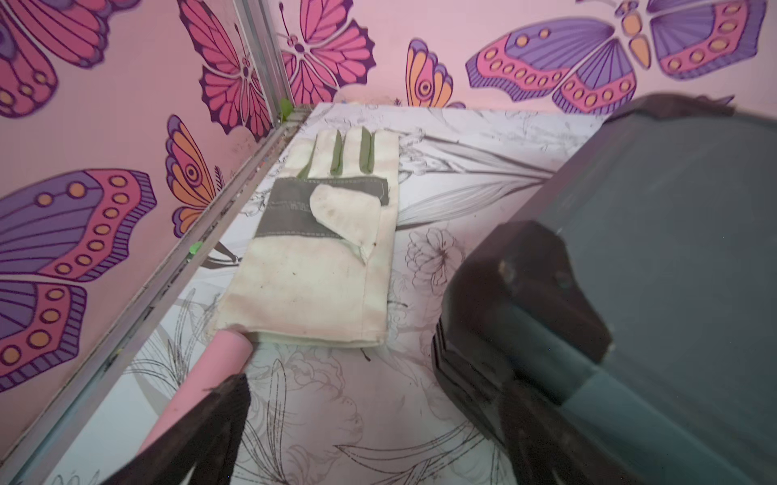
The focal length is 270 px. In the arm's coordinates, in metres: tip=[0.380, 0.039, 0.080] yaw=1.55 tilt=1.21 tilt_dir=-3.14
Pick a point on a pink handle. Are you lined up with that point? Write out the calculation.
Pink handle: pixel (201, 377)
Going straight down, the gripper lands at: (384, 433)
Error right in the image ≈ -0.108 m
Error up in the image ≈ 0.025 m
Image right, in the arm's axes = (cos(yaw), sin(yaw)) = (cos(1.55), sin(1.55)) = (0.021, 1.000)
Image up, in the arm's axes = (-sin(yaw), cos(yaw)) = (-1.000, 0.021)
Move = error right × image right + error up × image up = -0.108 × (0.021, 1.000) + 0.025 × (-1.000, 0.021) = (-0.027, -0.107) m
Target = tip + move = (0.380, 0.039) + (-0.027, -0.107) = (0.353, -0.068) m
Distance to move = √((-0.027)² + (-0.107)²) = 0.110 m
Lined up (within 0.02 m)? 0.110 ≥ 0.02, so no
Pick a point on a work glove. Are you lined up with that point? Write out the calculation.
Work glove: pixel (319, 247)
Going straight down, the gripper lands at: (384, 433)
Error right in the image ≈ -0.052 m
Error up in the image ≈ 0.121 m
Image right, in the arm's axes = (cos(yaw), sin(yaw)) = (cos(1.55), sin(1.55)) = (0.021, 1.000)
Image up, in the arm's axes = (-sin(yaw), cos(yaw)) = (-1.000, 0.021)
Move = error right × image right + error up × image up = -0.052 × (0.021, 1.000) + 0.121 × (-1.000, 0.021) = (-0.122, -0.049) m
Target = tip + move = (0.380, 0.039) + (-0.122, -0.049) = (0.258, -0.010) m
Distance to move = √((-0.122)² + (-0.049)²) = 0.131 m
Lined up (within 0.02 m)? 0.131 ≥ 0.02, so no
